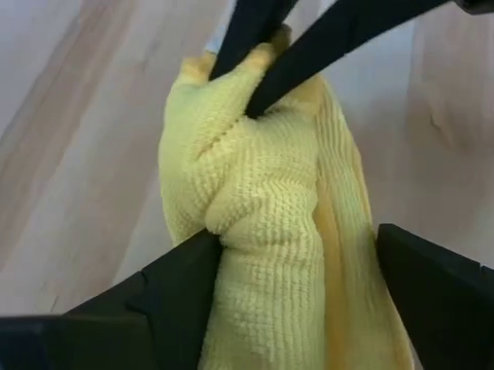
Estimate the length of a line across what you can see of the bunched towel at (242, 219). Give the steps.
Physical span ≈ 6.2 cm
Edge pixels: (171, 235), (366, 192)
Apparent span = √((366 − 171)² + (235 − 192)²) = 200 px
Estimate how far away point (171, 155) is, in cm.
9.4
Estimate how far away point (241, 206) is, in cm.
8.5
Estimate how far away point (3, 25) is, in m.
0.19
